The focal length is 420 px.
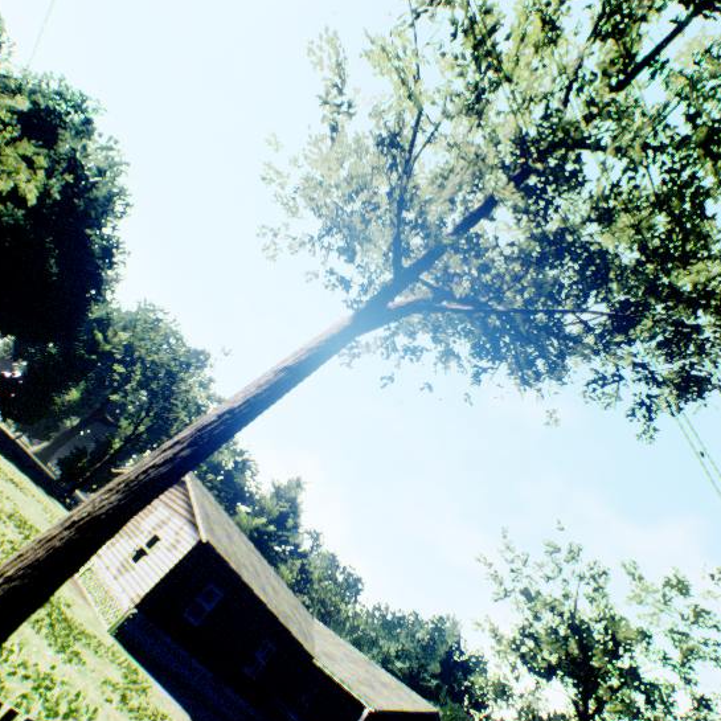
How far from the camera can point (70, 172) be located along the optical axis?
60586mm

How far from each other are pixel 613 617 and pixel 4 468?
44241 millimetres

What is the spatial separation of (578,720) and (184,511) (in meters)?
35.1

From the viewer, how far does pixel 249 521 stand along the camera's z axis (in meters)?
63.1

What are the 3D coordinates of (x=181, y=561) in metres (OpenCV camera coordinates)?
(-7.56, 8.53, 17.61)

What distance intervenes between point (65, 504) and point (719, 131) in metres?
58.4

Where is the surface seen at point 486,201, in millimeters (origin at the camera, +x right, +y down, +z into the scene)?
(2894, -3639, 9898)

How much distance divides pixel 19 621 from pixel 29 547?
0.84m

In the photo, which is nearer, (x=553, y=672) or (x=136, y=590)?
(x=136, y=590)

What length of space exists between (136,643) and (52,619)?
6.33 m

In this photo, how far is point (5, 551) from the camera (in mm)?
13764

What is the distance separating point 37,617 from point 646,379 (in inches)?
709

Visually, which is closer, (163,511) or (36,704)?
(36,704)

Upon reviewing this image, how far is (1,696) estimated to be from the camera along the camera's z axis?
6.70m

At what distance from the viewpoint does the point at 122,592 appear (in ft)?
56.5

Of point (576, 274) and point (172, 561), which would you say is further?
point (172, 561)

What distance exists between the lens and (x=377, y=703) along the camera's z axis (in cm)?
1913

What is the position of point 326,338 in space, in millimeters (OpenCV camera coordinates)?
(-690, -434, 8484)

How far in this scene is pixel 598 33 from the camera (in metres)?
9.35

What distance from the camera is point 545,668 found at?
3143 centimetres

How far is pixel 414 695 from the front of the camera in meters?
22.8

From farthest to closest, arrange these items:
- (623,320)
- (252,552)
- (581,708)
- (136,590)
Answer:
(581,708)
(252,552)
(136,590)
(623,320)

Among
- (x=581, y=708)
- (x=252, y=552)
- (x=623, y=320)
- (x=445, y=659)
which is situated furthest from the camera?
(x=445, y=659)
